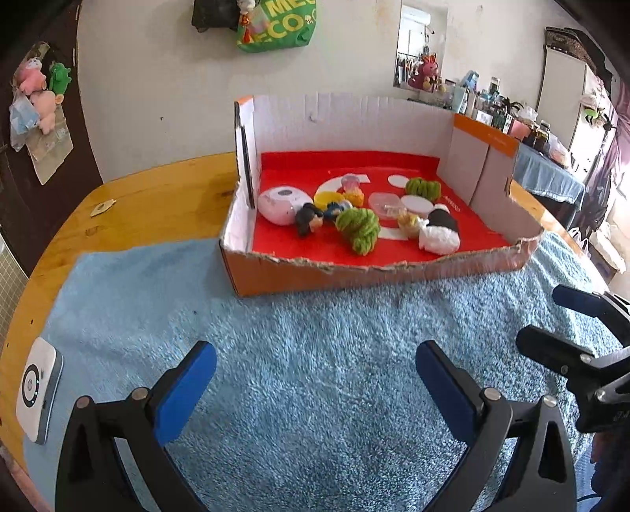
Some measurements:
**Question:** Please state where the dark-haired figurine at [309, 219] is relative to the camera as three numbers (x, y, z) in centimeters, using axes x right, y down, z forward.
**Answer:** (-0.5, -4.2, 18.9)

